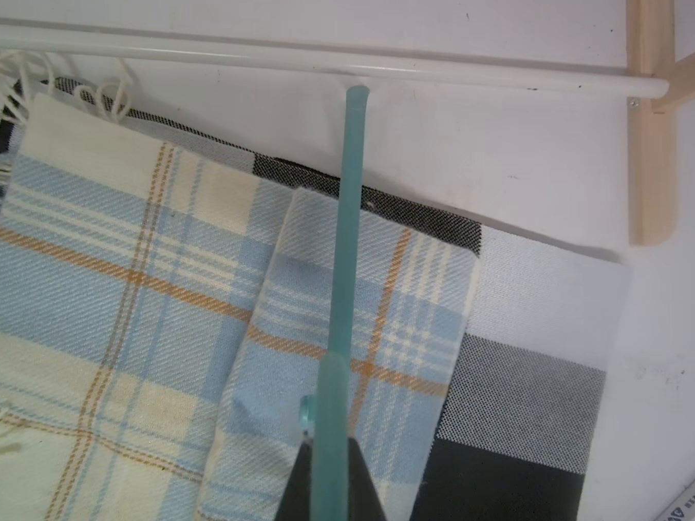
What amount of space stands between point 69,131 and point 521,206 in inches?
12.26

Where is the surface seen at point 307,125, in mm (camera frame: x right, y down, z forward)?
(-31, -95, 256)

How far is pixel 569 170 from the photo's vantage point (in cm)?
28.0

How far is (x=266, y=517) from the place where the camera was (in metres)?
0.219

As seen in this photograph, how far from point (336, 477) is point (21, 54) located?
33.5cm

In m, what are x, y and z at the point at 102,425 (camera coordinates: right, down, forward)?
(-0.152, 0.096, 0.207)

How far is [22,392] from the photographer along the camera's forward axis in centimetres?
20.1

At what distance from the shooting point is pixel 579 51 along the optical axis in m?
0.285

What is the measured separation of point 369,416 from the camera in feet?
0.739

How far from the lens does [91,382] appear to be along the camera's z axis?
0.206 m

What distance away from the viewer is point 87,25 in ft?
0.787

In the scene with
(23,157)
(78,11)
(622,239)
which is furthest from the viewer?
(622,239)

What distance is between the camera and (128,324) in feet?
0.688

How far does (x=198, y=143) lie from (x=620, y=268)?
32.5 centimetres

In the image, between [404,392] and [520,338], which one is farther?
[520,338]

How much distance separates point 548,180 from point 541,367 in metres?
0.135

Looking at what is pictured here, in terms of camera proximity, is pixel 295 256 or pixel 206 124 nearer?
pixel 295 256

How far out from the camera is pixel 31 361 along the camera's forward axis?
0.663 feet

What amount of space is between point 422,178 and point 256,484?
22.9 centimetres

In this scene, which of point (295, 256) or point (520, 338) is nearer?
point (295, 256)

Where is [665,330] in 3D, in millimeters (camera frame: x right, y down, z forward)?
(251, 52, 286)

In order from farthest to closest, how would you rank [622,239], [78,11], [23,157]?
[622,239]
[78,11]
[23,157]

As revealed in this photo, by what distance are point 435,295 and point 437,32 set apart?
193 millimetres
